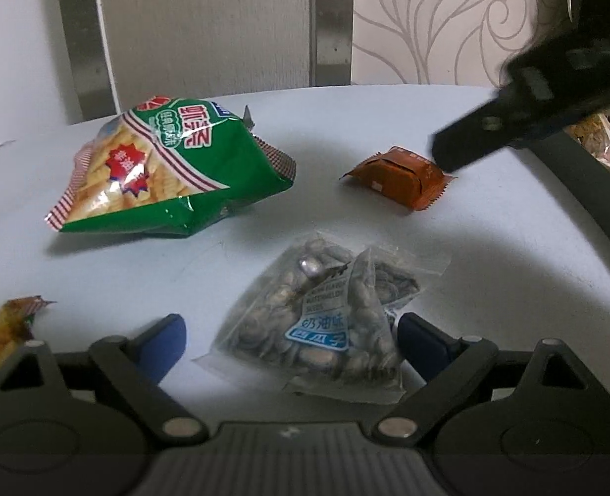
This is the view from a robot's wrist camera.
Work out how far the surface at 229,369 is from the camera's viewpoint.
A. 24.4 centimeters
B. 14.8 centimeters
B.
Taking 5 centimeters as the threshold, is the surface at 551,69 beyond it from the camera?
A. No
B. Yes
B.
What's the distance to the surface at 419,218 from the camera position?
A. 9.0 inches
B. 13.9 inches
A.
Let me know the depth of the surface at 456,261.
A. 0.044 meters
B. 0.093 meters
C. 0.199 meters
C.
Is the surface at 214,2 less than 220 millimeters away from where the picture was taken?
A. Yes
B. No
B.
